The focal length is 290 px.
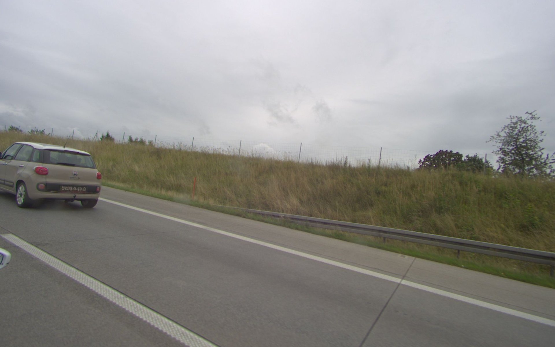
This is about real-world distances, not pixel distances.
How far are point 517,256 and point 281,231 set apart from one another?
619cm

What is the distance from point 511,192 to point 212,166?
1737 cm

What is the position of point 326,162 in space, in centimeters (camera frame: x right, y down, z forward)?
(311, -117, 1844)

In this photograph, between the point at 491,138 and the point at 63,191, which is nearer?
the point at 63,191

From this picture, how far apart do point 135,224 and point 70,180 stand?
5.50 feet

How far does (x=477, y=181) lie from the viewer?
13416 millimetres

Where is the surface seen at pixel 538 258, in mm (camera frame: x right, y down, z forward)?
(6392, 1836, 7028)

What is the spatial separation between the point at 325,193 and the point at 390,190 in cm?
325

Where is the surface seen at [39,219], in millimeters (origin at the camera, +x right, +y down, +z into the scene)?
(-5195, 807, 6199)

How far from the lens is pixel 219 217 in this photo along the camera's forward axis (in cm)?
1004

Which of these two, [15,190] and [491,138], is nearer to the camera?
[15,190]

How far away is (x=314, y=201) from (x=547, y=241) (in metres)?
8.98

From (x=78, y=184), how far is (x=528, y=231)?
14.6 metres

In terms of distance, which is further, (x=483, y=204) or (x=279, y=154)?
(x=279, y=154)

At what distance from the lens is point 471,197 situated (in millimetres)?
12643

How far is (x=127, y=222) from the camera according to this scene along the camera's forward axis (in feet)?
23.6

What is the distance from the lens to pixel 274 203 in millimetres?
15180

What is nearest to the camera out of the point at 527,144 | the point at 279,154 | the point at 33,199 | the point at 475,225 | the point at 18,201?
the point at 33,199

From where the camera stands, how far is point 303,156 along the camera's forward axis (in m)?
19.2

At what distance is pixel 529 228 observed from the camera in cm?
1075

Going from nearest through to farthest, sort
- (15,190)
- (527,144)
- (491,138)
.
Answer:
(15,190) → (527,144) → (491,138)

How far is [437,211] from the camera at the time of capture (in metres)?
12.6

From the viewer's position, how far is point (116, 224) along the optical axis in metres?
6.81
